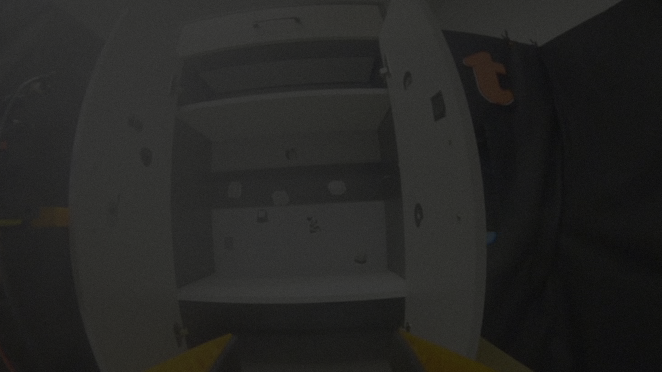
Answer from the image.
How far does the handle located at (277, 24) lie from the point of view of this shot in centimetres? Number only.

54.3

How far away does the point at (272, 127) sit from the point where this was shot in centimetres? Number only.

68.8

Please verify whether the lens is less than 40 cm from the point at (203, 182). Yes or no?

no

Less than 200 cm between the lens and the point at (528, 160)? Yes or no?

yes

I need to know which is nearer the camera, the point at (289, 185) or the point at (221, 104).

point at (221, 104)

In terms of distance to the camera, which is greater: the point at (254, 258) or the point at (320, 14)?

point at (254, 258)

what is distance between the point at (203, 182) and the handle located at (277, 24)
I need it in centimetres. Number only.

47.4

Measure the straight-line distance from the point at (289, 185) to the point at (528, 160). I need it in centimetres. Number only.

75.6

